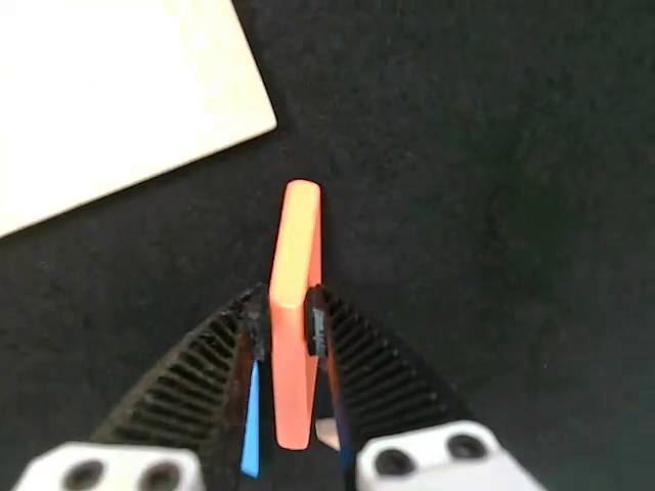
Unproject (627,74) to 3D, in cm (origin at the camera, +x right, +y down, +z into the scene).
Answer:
(8.7, -4.7, 13.2)

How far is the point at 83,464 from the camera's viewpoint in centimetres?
7.2

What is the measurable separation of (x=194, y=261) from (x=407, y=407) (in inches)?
2.89

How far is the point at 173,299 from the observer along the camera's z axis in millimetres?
136

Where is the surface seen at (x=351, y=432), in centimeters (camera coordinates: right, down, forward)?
(0.5, 3.4, 8.2)

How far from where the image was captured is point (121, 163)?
0.117m

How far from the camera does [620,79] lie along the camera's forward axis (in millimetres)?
132

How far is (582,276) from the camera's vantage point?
158 mm

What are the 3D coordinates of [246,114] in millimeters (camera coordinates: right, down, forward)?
(-19, -31, 117)

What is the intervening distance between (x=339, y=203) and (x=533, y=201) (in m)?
0.061

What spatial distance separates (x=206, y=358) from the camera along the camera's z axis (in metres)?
0.099

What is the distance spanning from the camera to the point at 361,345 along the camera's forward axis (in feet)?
0.336

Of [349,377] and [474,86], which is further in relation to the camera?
[474,86]

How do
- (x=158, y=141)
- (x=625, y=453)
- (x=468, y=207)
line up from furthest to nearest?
(x=625, y=453), (x=468, y=207), (x=158, y=141)

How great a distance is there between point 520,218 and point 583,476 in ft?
0.435

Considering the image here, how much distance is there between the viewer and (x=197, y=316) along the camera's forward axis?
0.139 metres

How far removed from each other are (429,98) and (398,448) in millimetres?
89

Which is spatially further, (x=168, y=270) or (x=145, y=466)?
(x=168, y=270)

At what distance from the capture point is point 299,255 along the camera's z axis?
0.395ft

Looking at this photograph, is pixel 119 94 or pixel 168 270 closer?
pixel 119 94

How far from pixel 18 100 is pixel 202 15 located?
0.047 meters

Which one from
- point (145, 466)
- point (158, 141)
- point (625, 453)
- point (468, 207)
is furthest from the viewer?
point (625, 453)
